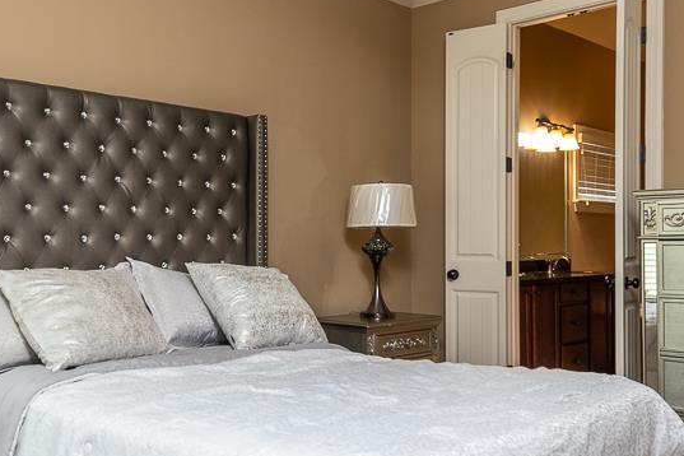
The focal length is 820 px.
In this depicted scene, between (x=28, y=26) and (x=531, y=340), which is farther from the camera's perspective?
(x=531, y=340)

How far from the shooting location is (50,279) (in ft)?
8.93

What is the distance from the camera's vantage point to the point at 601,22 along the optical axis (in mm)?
6464

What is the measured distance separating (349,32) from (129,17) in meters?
1.54

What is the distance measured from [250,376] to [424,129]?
2.96 metres

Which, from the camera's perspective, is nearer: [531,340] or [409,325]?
[409,325]

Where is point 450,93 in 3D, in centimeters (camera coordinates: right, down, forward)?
(60, -76, 483)

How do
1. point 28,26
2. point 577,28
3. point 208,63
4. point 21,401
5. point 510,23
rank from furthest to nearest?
point 577,28 > point 510,23 > point 208,63 > point 28,26 > point 21,401

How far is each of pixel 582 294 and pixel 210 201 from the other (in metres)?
3.29

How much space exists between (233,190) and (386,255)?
1274 millimetres

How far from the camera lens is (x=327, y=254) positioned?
14.9 ft

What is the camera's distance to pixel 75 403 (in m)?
2.08

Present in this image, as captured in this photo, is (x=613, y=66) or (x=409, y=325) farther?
(x=613, y=66)

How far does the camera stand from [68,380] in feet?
7.53

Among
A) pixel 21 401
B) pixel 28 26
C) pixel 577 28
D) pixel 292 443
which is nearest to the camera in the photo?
pixel 292 443

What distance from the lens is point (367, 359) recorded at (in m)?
2.95

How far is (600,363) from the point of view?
6.32 m

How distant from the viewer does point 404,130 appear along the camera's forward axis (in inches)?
203

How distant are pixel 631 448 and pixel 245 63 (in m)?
2.74

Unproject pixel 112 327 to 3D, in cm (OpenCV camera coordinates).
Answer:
(-77, 34, 269)

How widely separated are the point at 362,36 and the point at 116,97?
1.91 metres

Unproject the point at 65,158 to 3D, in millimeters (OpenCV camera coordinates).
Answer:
(-1090, -272, 3152)

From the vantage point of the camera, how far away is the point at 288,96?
4.37 metres
